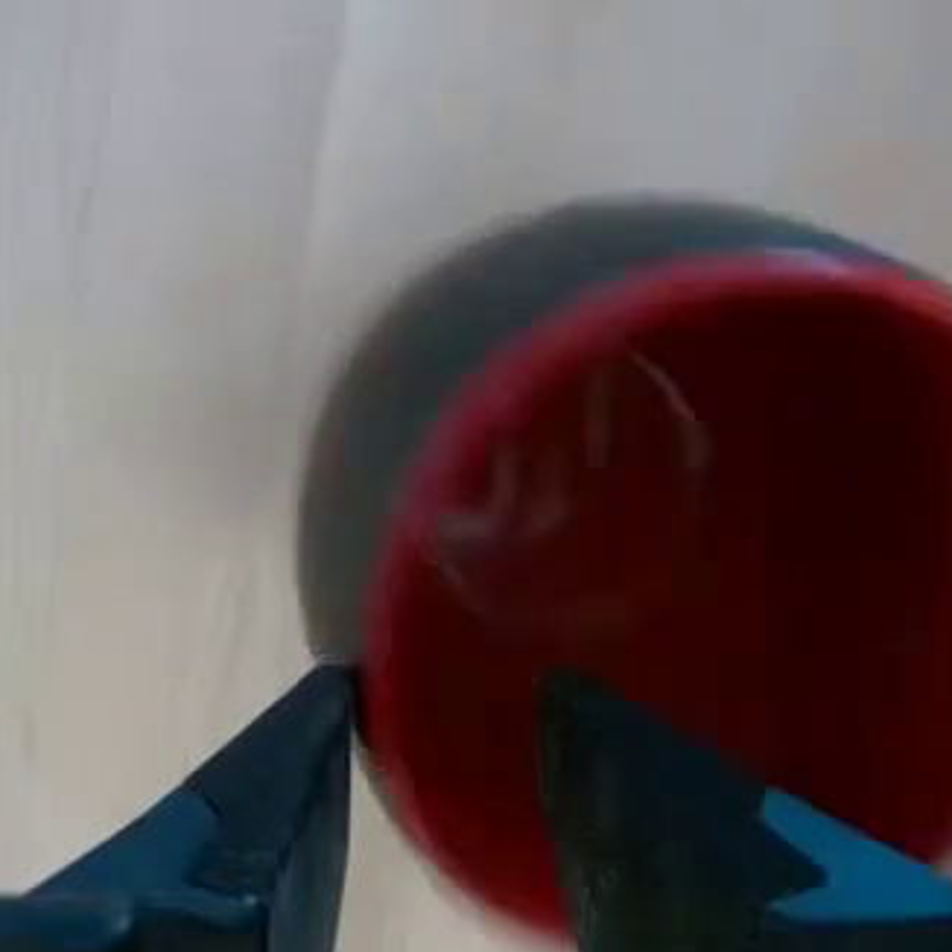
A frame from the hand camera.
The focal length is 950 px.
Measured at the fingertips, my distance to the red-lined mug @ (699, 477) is 10 cm.
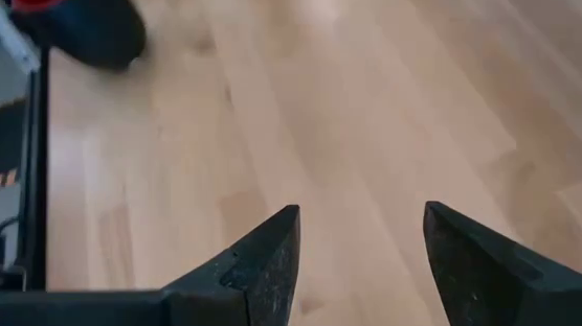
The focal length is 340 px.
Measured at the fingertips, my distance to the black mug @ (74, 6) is 41 cm.
